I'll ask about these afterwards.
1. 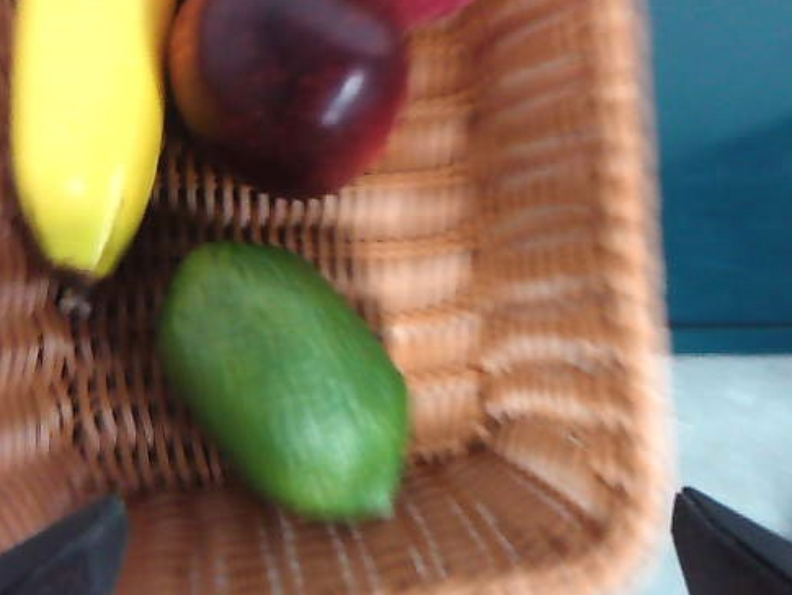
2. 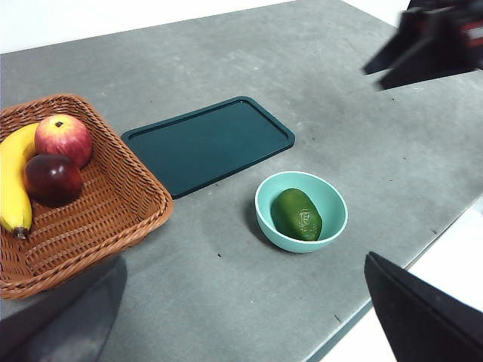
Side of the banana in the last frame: left.
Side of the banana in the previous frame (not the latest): left.
